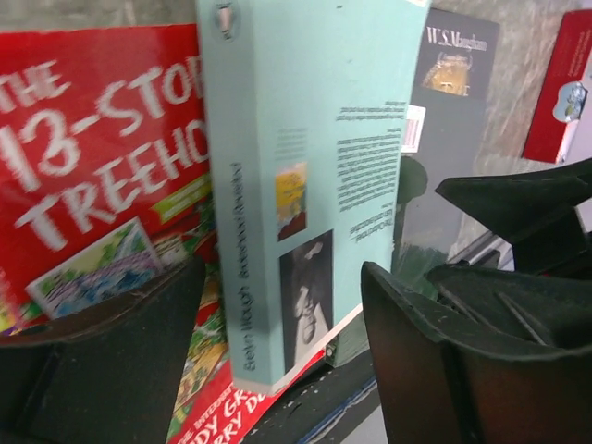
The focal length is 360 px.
- Which direction of camera yaw, left or right, would take the red-and-white book at 92,157 farther from the middle of the image?
= right
- If the teal book at 305,139 and the red-and-white book at 92,157 traded places, would the red-and-white book at 92,157 end up to the left or right of the teal book at 305,139?
= right
